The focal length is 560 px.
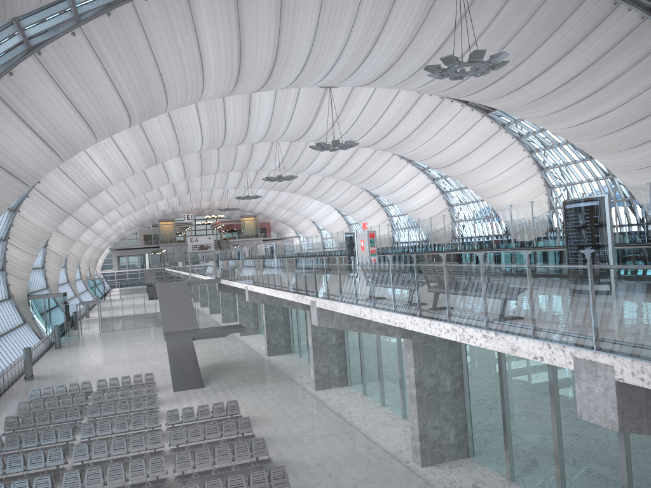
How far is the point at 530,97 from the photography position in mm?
38400

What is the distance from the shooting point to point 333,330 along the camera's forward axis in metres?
25.7

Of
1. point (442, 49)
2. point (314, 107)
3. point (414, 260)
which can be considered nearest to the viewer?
point (414, 260)

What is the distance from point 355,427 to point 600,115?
29905 millimetres

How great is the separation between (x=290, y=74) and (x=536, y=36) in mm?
14377

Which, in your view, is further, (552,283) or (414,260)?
(414,260)

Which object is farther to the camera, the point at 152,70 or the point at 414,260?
the point at 152,70

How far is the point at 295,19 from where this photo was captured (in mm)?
27818

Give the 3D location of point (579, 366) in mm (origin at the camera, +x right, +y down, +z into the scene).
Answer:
(2732, 1323, 6064)

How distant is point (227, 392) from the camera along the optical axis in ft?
85.2

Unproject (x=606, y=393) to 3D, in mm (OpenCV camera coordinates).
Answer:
(2858, 1515, 5728)

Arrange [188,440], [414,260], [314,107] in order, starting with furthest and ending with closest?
[314,107], [188,440], [414,260]

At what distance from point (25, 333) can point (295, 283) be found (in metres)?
34.6

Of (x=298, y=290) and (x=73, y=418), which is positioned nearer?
(x=298, y=290)

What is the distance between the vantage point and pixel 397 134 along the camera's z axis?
52.8 m

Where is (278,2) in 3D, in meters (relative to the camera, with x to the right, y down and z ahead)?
(-2.23, -11.38, 26.53)

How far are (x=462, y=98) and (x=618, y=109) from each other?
33.9 feet

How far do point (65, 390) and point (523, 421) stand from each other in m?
20.9

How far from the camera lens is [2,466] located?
16.3 m

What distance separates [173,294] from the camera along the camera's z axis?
3043 centimetres

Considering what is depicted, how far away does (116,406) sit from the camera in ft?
81.6

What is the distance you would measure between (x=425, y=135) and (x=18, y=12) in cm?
4211

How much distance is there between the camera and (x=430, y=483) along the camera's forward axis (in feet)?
48.6
